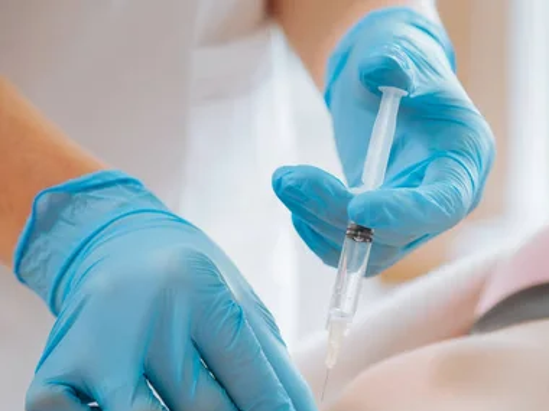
### Distance from camera to pixel (240, 156) minus distance to the syringe at (360, 234): what is it?
A) 24 in
B) 12 in
C) 6 in
D) 46 in
B

### Work out how far the blue latex glove at (156, 336) is from the camera's viewpoint.
A) 26 in
B) 55 in
C) 116 in
A

### Tell me the distance between the camera and pixel (129, 313).
A) 26 in
B) 12 in
A

### I'd like to know the distance between the syringe at (360, 234) and the blue latex glove at (156, 336).
A) 9 in
B) 2 in
C) 1 in
D) 5 in
D

### what is distance of pixel (93, 329) to the camera
A) 41 in
B) 10 in
C) 26 in
D) 16 in
C

### Measure the straight-line distance from pixel (129, 313) to pixel (240, 156).
A) 34 in
B) 50 in
C) 15 in
D) 23 in
C

### Tell me how far into the scene pixel (130, 22) sits, measured from the camera.
A) 37 in
B) 68 in
A

